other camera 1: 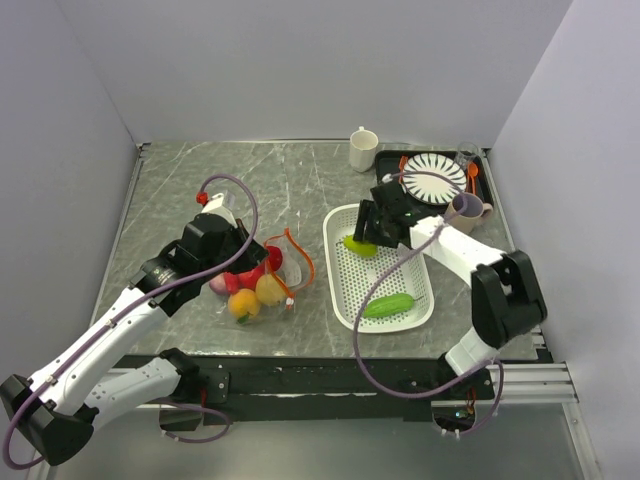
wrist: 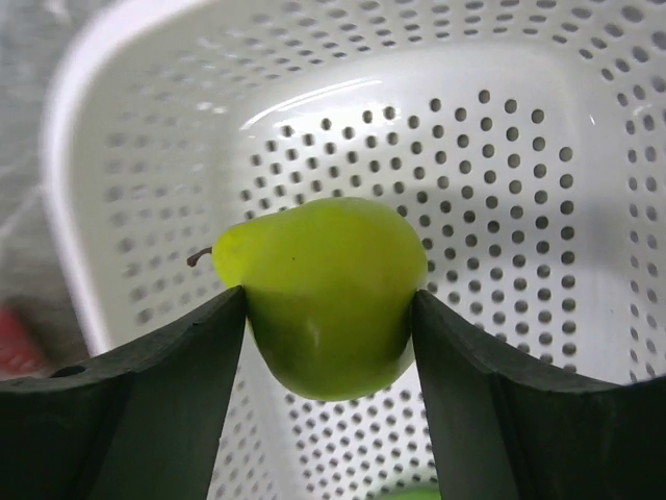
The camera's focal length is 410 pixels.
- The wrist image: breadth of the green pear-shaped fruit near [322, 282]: 6.6 centimetres
